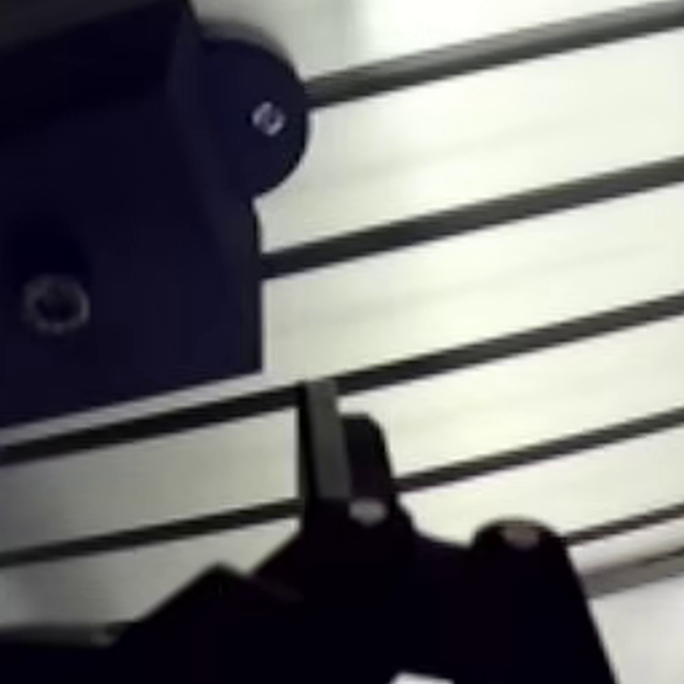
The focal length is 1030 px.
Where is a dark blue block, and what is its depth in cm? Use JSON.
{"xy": [60, 180], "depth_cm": 21.3}
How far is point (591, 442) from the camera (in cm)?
35.1
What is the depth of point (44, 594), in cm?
39.0
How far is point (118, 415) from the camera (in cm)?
33.8
